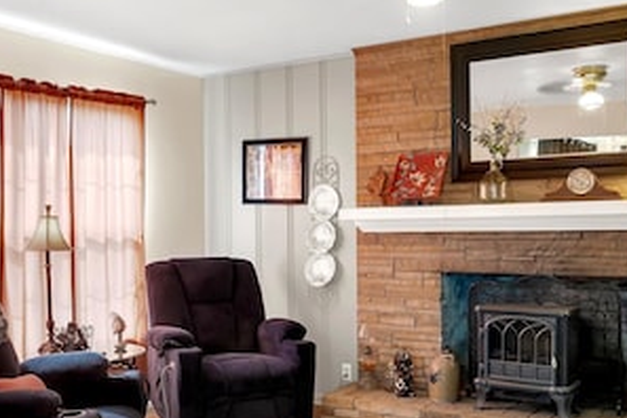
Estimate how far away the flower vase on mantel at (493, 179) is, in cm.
435.2
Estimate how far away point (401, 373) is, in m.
4.66
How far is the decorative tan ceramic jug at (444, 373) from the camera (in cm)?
445.7
